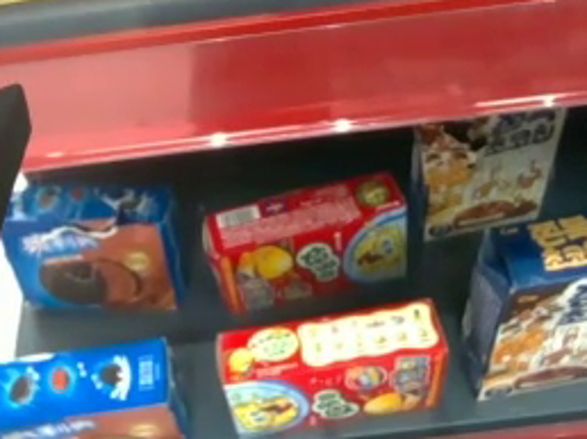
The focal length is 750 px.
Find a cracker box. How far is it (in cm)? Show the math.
Location: (326, 369)
Edge pixels: (224, 387), (446, 351)
Span in the image = √((446 - 224)² + (387 - 351)²) = 225 px
Real span ≈ 14.1 cm
Depth = focal length · real span / span in the image = 750 · 14.1 / 225 = 47.0 cm
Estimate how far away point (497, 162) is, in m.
0.545
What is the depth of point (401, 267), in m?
0.567
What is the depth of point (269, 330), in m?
0.478
